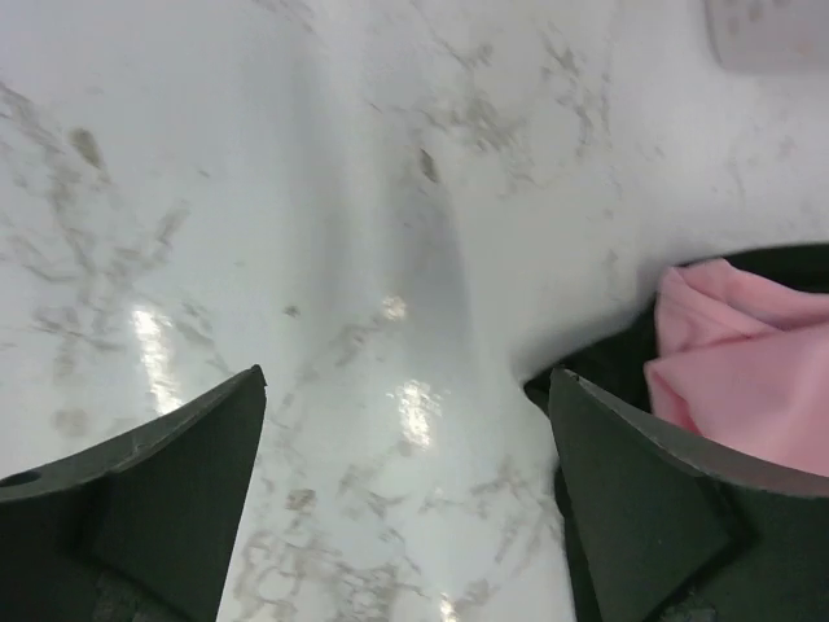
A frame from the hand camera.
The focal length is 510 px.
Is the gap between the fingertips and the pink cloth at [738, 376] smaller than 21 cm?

Yes

